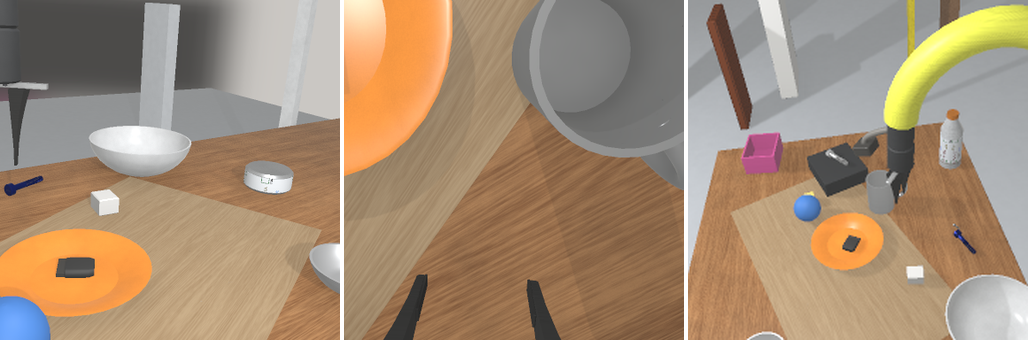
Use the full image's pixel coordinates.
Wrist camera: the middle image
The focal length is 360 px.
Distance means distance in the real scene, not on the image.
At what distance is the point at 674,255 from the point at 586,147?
0.505ft

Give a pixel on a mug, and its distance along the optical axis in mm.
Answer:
[635, 58], 190 mm

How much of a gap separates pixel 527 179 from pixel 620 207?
0.193 feet

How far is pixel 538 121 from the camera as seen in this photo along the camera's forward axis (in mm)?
209

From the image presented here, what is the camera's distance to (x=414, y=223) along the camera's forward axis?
22.2cm

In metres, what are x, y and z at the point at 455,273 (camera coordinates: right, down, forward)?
(-0.038, 0.068, 0.235)

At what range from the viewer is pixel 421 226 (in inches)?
8.79

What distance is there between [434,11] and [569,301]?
7.65 inches

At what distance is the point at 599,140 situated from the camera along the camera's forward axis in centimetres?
13.2

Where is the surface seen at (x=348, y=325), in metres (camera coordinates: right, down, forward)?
(-0.114, 0.108, 0.241)

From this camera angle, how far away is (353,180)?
21.1 centimetres

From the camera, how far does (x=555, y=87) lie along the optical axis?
200 millimetres

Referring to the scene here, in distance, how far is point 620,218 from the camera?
23.0cm

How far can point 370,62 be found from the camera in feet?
0.620
